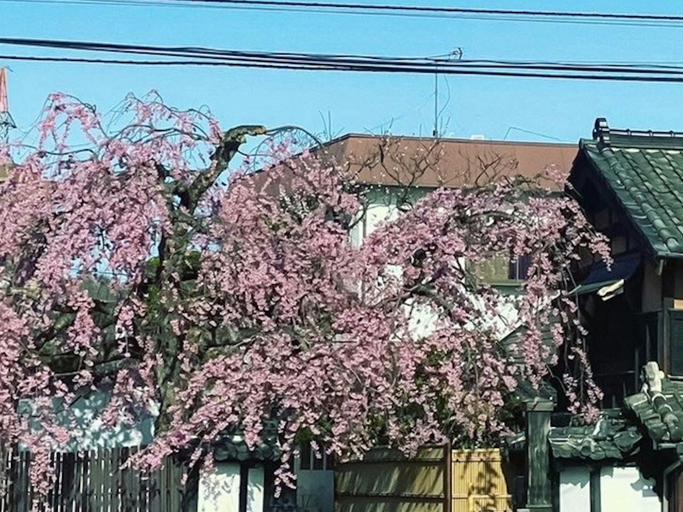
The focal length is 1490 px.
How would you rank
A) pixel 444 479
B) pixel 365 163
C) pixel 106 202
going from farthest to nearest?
1. pixel 365 163
2. pixel 444 479
3. pixel 106 202

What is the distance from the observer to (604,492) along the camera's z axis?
21384 mm

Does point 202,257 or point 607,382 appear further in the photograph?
point 607,382

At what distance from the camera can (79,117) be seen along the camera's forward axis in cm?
1981

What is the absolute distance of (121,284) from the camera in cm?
1946

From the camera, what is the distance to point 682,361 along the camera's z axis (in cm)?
2217

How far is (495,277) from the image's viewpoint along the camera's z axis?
31.9m

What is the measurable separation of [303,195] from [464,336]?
306 centimetres

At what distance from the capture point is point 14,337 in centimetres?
1899

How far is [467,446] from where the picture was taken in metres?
23.9

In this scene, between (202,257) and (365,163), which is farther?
(365,163)

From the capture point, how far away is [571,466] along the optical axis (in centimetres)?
2131

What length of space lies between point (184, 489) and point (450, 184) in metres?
21.2

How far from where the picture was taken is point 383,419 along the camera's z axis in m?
21.7

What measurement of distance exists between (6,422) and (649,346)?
967cm

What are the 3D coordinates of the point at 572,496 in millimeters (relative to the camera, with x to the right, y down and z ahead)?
(3287, 3418, 21389)

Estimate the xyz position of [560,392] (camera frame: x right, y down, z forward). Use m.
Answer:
(3.72, 2.32, 25.51)

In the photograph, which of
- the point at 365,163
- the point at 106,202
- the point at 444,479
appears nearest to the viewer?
the point at 106,202

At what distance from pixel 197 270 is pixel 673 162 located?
9193 mm

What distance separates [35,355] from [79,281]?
1.20 m

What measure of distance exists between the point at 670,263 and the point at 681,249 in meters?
0.56

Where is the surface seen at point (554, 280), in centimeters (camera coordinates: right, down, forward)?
(331, 37, 2320)

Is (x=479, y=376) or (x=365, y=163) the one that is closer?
(x=479, y=376)
